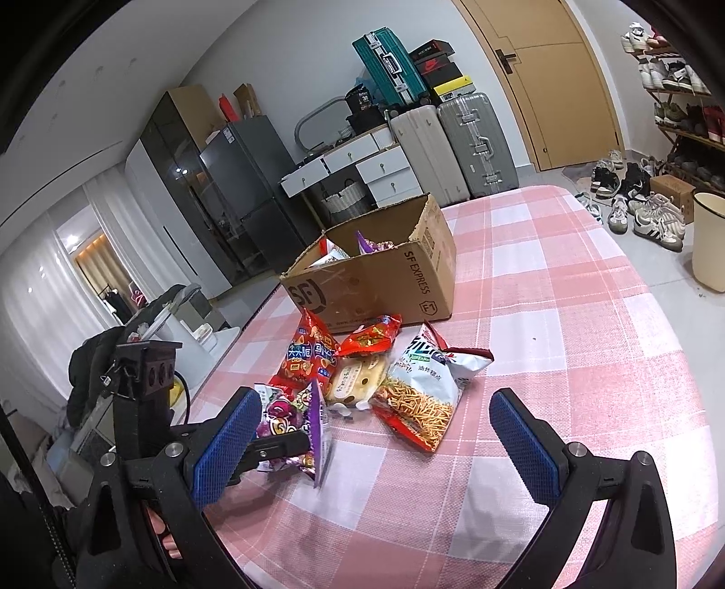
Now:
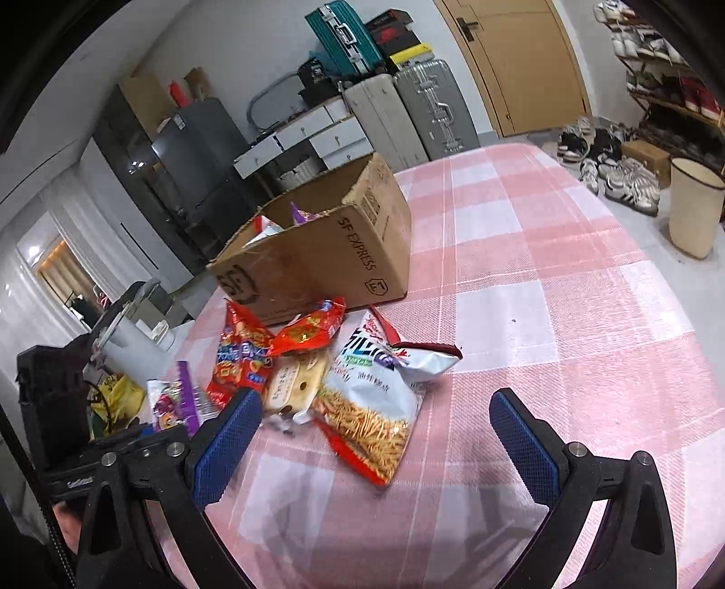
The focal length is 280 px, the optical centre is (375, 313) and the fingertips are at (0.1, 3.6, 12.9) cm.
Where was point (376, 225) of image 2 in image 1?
[432, 258]
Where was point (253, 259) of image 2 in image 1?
[327, 276]
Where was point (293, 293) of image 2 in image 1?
[357, 308]
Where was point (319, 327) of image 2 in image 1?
[382, 335]
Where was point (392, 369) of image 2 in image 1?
[444, 364]
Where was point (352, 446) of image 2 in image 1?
[407, 423]
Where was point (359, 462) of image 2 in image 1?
[412, 435]
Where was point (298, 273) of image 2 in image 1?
[364, 292]
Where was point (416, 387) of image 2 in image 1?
[458, 383]
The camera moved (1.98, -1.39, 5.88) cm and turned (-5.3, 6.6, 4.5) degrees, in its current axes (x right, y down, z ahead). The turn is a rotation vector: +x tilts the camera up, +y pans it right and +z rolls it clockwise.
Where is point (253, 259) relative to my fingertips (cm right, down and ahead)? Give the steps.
In image 1: (327, 276)
Lens distortion: too large to triangulate
Depth ≈ 24.6 cm
Right of the camera ≈ -11.7 cm
Down from the camera ≈ -5.2 cm
Offset = (right, down, depth) − fingertips = (-11.7, -5.2, 24.6) − (0.1, 3.6, 12.9) = (-11.8, -8.8, 11.7) cm
Is that point where the fingertips would close? no
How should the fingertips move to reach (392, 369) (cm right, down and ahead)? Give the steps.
In image 1: (444, 364)
Lens distortion: small
Without the rotation = (444, 364) rotated by (5.3, -6.6, -4.5) degrees = (413, 333)
Disparity in y = 333 − 369 = -36 px
Pixels from centre = 333 − 313 = 20 px
Depth = (focal length × move down − pixels from centre × move ahead) ÷ disparity = (280 × (-1.39) − 20 × 5.88) ÷ (-36) = (-389.2 − 117.6) ÷ (-36) = -506.8 ÷ (-36) = 14.1 cm
Right of the camera = (x − centre x) × depth ÷ focal length = (392 − 375) × 14.1 ÷ 280 = 0.9 cm
Down from the camera = (y − centre y) × depth ÷ focal length = (369 − 313) × 14.1 ÷ 280 = 2.8 cm
Offset = (right, down, depth) − fingertips = (0.9, 2.8, 14.1) − (0.1, 3.6, 12.9) = (0.8, -0.8, 1.2) cm
Is that point where the fingertips would close? maybe
